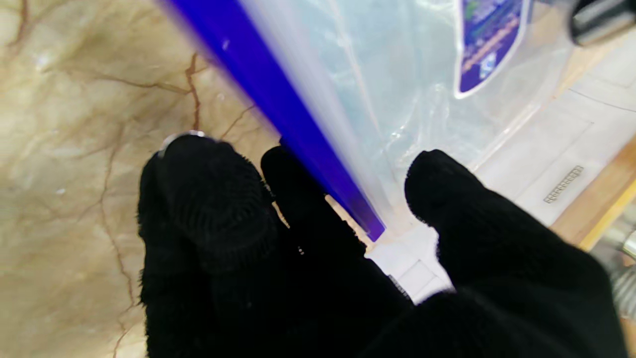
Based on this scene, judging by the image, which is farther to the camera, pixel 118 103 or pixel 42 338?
pixel 42 338

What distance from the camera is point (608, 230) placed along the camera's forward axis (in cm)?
30.8

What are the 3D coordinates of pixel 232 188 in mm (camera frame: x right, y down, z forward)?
(-21, 2, 66)

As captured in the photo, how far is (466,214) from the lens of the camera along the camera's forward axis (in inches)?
3.06

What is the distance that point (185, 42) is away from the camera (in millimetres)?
105

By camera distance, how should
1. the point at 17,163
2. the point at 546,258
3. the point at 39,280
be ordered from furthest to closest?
the point at 39,280 > the point at 17,163 > the point at 546,258

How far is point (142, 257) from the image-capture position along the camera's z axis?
6.01 inches

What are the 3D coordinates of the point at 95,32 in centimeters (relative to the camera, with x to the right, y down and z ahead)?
(-7.4, -4.9, 8.9)

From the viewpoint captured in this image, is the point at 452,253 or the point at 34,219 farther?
the point at 34,219

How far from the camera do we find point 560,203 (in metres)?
0.345

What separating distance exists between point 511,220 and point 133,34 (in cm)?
13.3

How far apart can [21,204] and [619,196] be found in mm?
538

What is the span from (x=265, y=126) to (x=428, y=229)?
0.296m

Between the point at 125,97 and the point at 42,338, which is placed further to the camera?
the point at 42,338

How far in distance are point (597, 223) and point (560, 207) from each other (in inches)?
1.51

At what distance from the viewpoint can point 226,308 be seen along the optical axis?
0.207 feet

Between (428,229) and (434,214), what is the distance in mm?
306

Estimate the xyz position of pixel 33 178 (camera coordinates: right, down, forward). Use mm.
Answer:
(-109, 0, 102)

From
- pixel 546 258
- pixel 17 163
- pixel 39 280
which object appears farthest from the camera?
pixel 39 280

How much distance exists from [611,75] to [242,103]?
2.079 ft

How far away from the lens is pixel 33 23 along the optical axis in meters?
0.080

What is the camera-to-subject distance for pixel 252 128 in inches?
5.71

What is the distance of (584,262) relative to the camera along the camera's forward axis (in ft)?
0.192
